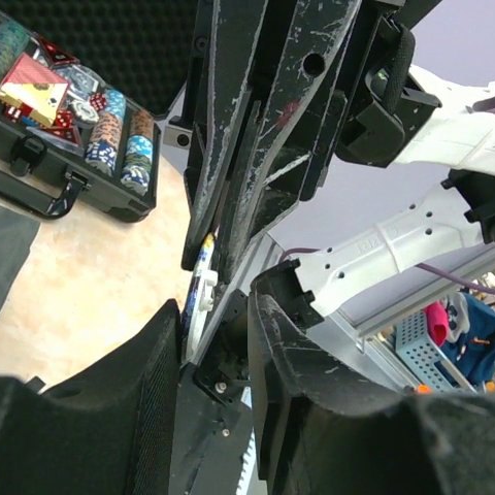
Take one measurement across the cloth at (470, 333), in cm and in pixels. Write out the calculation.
True size ≈ 14.2 cm
Opposite edges: (452, 360), (489, 307)
Apparent size = √((489 − 452)² + (360 − 307)²) = 65 px
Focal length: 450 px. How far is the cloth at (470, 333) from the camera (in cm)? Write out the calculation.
Distance = focal length × true size ÷ apparent size = 450 × 14.2 ÷ 65 = 98.3 cm
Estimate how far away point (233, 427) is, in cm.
52.6
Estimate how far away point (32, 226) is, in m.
0.479
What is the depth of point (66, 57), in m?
0.629
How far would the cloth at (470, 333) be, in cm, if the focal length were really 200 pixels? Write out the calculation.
Distance = focal length × true size ÷ apparent size = 200 × 14.2 ÷ 65 = 43.7 cm
